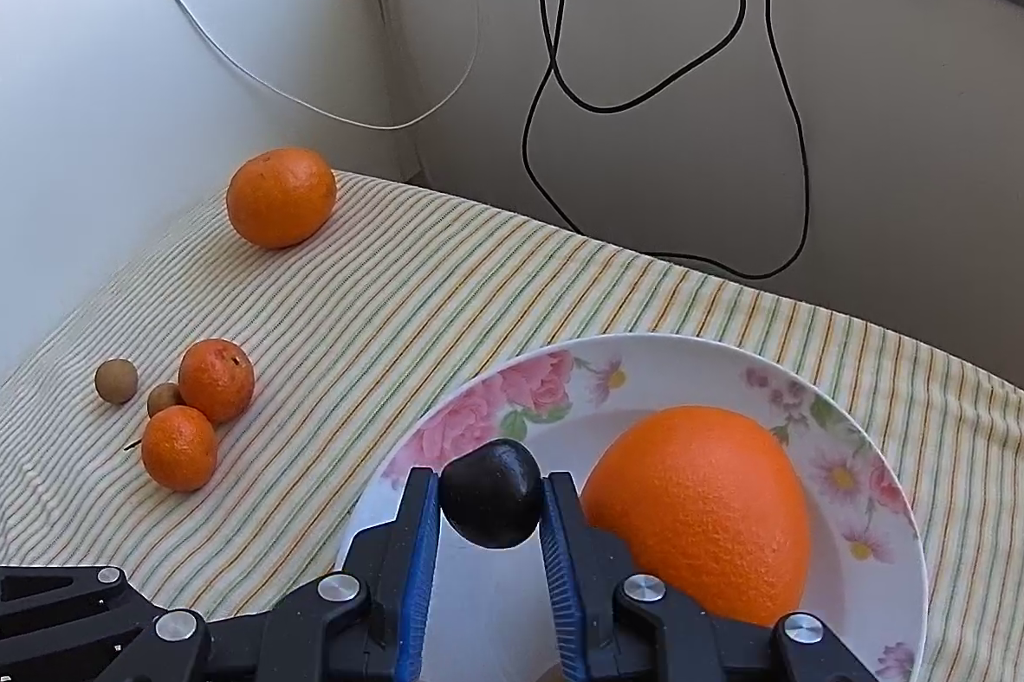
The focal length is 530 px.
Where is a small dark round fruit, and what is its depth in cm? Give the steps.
Position in the image: (491, 486)
Opposite edges: (449, 520), (541, 474)
Size in the image = sqrt((541 - 449)^2 + (520 - 474)^2) = 103 px
Real size ≈ 2.3 cm
Depth = focal length * real size / size in the image = 530 * 2.3 / 103 = 11.8 cm
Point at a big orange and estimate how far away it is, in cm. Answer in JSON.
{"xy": [703, 498], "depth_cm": 10.5}
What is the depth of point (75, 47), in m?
0.249
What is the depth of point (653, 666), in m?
0.062
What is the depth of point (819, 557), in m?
0.131
